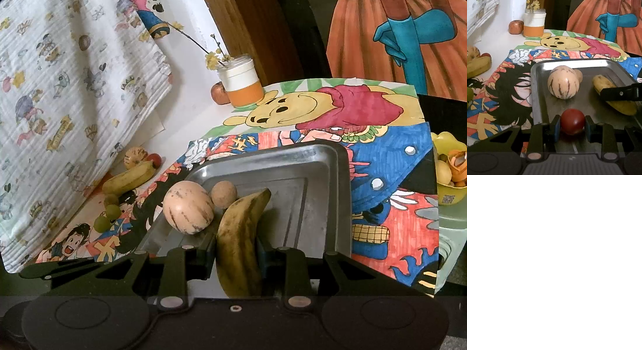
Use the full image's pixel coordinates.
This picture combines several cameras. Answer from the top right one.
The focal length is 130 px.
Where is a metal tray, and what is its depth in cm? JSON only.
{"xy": [606, 68], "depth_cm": 29.6}
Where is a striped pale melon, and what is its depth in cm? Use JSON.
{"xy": [563, 84], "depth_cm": 18.3}
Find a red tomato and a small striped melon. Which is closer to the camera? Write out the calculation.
Red tomato: at (572, 121), depth ≈ 13.2 cm
Small striped melon: at (470, 53), depth ≈ 21.3 cm
Depths: 13.2 < 21.3
Closer: red tomato
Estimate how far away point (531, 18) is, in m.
0.378
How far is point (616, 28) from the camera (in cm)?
67.4
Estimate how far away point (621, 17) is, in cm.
63.1
